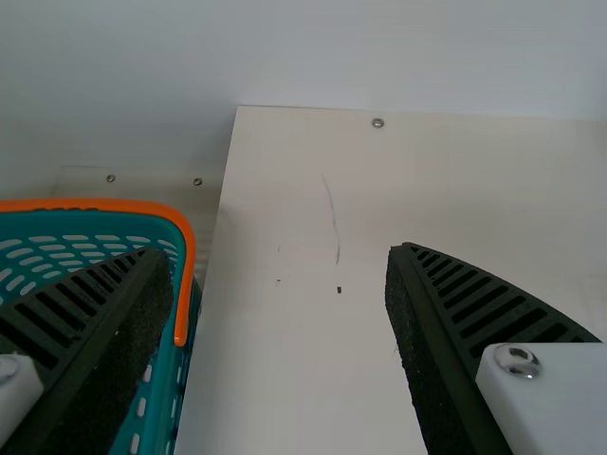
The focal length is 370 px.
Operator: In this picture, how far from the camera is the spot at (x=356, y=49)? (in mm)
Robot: ~374 mm
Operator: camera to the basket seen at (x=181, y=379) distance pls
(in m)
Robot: ~0.308 m
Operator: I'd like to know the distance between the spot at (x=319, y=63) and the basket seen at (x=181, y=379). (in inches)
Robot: ~13.1 in
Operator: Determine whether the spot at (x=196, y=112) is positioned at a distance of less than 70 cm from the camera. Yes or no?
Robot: Yes
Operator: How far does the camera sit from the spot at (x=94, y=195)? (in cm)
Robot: ~56.4 cm
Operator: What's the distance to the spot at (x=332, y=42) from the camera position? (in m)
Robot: ~0.368 m
